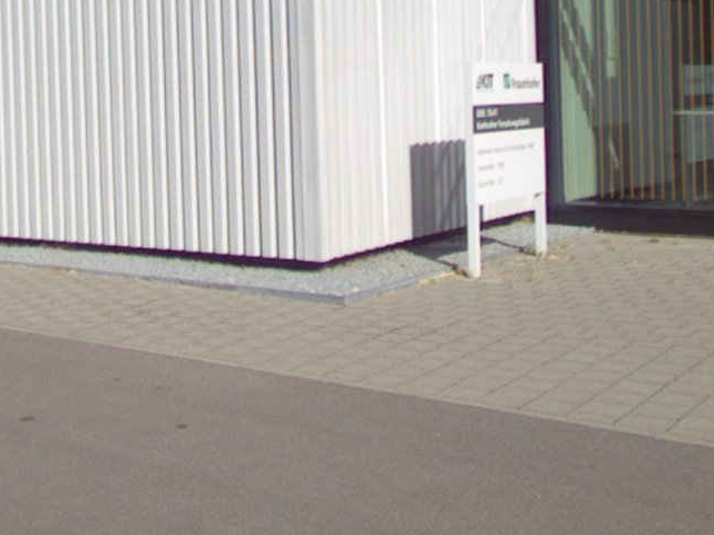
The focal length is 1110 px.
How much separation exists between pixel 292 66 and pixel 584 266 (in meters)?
2.70

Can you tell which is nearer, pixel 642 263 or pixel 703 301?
pixel 703 301

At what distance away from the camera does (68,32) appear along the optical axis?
8911 millimetres

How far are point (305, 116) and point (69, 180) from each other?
2461 mm

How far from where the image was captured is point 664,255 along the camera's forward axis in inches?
364

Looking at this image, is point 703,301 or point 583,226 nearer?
point 703,301

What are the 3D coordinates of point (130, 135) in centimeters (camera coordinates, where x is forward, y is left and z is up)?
(873, 180, 101)

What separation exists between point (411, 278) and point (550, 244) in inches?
63.3

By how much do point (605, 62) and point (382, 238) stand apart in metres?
3.39

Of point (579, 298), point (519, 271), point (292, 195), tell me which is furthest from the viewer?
point (519, 271)

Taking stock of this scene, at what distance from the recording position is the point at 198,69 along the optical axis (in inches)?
326

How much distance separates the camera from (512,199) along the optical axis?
845cm

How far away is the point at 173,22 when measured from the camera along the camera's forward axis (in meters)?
8.32

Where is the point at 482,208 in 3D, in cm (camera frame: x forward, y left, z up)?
(996, -106, 51)

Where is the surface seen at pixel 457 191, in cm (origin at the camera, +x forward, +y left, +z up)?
(956, -81, 62)

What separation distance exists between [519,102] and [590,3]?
391 cm

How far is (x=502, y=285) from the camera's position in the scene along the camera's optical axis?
791 cm

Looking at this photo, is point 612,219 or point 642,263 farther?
point 612,219

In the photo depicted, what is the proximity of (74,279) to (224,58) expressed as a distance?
6.54 ft

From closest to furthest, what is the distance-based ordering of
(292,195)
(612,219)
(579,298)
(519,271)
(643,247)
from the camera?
(579,298)
(292,195)
(519,271)
(643,247)
(612,219)

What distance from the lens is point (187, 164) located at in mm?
8470

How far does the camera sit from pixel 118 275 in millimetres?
8295

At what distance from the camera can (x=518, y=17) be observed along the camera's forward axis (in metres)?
10.5
